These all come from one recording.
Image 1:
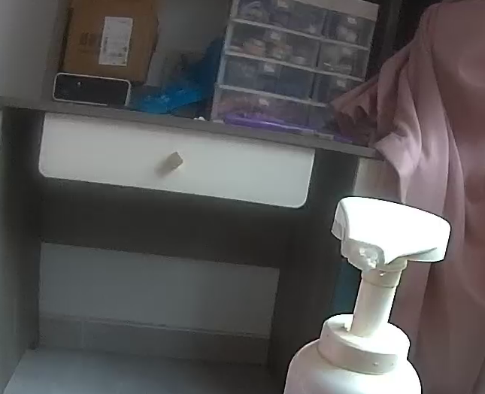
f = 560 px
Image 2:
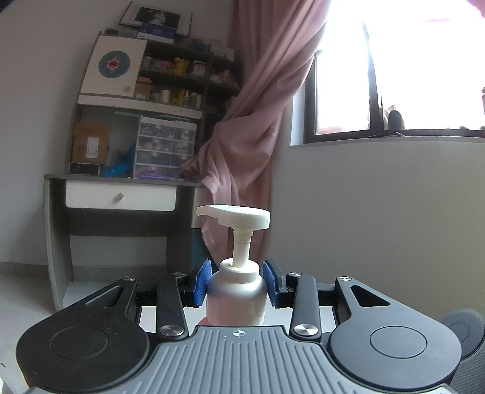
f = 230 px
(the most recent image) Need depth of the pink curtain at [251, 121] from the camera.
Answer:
Its depth is about 1.22 metres.
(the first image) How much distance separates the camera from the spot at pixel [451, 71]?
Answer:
1.23 metres.
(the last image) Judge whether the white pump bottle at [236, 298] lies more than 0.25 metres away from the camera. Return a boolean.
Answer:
False
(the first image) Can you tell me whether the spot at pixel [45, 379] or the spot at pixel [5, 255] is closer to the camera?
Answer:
The spot at pixel [5, 255], I think.
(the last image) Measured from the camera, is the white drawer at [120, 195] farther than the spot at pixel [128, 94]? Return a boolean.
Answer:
False
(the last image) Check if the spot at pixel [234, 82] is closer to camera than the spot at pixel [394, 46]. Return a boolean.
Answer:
False
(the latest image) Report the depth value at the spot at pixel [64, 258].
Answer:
Somewhere near 1.08 metres.
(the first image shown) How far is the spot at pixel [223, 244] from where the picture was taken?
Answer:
That's 1.76 metres.
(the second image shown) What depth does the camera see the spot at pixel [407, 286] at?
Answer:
0.63 metres or so.
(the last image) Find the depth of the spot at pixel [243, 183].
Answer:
I'd estimate 1.27 metres.
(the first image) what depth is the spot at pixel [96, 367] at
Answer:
1.63 metres from the camera.
